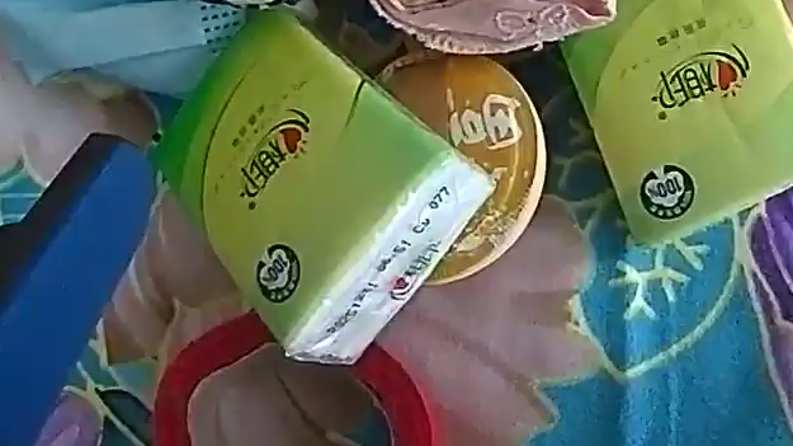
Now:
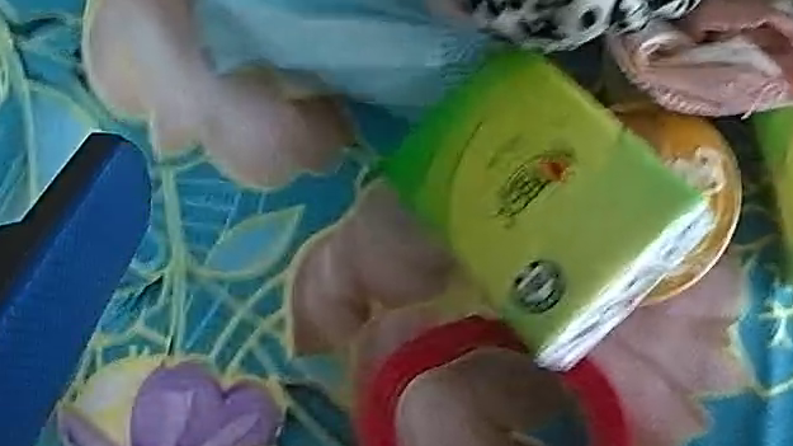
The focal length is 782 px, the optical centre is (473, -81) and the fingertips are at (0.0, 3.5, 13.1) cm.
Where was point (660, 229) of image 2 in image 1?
[404, 194]
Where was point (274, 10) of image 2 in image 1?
[57, 13]
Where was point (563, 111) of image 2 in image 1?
[303, 72]
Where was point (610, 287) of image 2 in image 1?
[352, 267]
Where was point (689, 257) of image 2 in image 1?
[474, 223]
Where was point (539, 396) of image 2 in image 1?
[343, 393]
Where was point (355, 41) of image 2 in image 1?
[127, 29]
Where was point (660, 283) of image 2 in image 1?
[446, 257]
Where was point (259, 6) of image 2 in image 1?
[43, 12]
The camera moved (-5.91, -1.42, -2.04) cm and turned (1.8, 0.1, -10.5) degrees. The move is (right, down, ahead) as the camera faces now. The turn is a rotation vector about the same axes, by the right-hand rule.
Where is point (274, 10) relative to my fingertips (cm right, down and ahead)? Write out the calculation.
Same point in image 1: (57, 13)
Lens distortion: too large to triangulate
Estimated depth ≈ 19.4 cm
Right of the camera ≈ -5.1 cm
Down from the camera ≈ 2.3 cm
From the fingertips = (right, down, depth) − fingertips = (-5.1, 2.3, 19.4) − (0.0, 3.5, 13.1) = (-5.1, -1.2, 6.3) cm
Between the fingers? no
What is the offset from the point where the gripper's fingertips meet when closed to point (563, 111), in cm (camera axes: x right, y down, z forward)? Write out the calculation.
Same point in image 1: (303, 72)
Lens distortion: small
Corrected for the turn = (303, 72) rotated by (-1.8, -0.1, 10.5) degrees = (273, 64)
Shift in x = 273 − 563 = -290 px
Pixels from centre = 273 − 473 = -200 px
Depth = (focal length × move right − pixels from centre × move ahead) ÷ shift = (782 × (-5.91) − (-200) × (-2.04)) ÷ (-290) = (-4621.62 − 408) ÷ (-290) = -5029.62 ÷ (-290) = 17.3 cm
Right of the camera = (x − centre x) × depth ÷ focal length = (563 − 473) × 17.3 ÷ 782 = 2.0 cm
Down from the camera = (y − centre y) × depth ÷ focal length = (111 − (-81)) × 17.3 ÷ 782 = 4.2 cm
From the fingertips = (right, down, depth) − fingertips = (2.0, 4.2, 17.3) − (0.0, 3.5, 13.1) = (2.0, 0.7, 4.2) cm
Between the fingers? no
